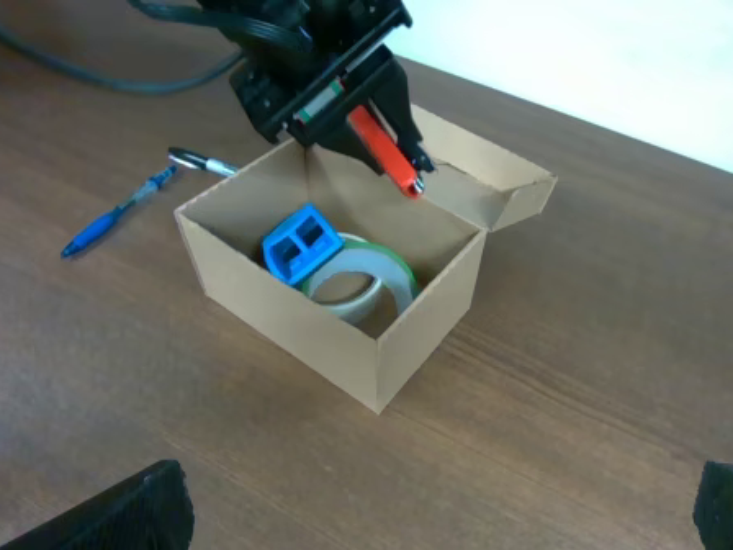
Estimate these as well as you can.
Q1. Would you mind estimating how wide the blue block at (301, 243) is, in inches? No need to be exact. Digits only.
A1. 2

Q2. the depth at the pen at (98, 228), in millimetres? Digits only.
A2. 491

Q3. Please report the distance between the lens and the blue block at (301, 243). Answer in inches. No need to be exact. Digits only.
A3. 16

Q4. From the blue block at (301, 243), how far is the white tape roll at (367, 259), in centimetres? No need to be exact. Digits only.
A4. 5

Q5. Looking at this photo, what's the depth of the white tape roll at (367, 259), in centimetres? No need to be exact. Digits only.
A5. 42

